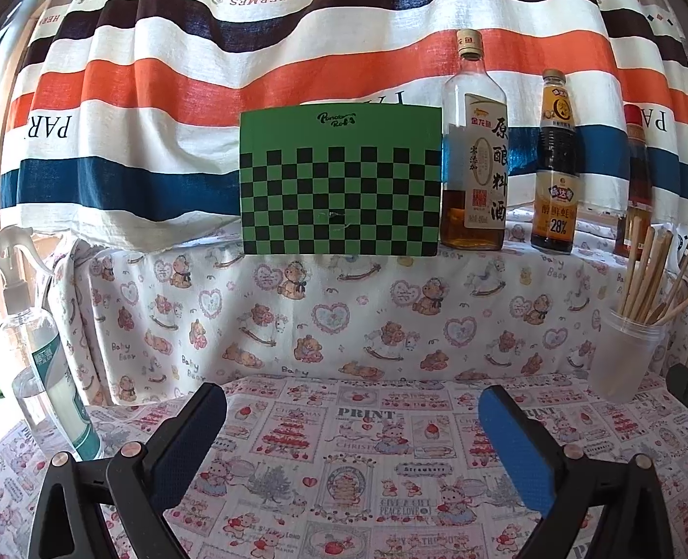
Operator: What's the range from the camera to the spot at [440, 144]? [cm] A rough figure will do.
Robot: 22
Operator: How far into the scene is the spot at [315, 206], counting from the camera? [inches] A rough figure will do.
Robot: 10
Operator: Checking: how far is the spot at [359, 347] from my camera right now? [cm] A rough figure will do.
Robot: 29
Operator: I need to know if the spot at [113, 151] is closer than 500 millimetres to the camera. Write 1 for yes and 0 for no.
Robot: 1
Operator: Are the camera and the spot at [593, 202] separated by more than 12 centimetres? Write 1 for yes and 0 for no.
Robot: 1
